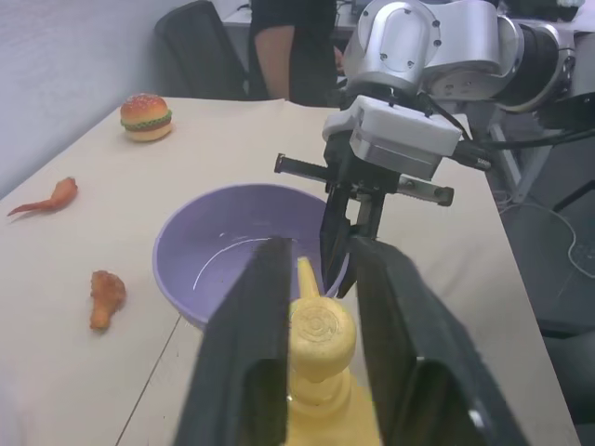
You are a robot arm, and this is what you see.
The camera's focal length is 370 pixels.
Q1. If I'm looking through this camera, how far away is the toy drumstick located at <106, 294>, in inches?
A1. about 14.9 in

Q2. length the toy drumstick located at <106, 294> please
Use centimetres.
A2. about 6.3 cm

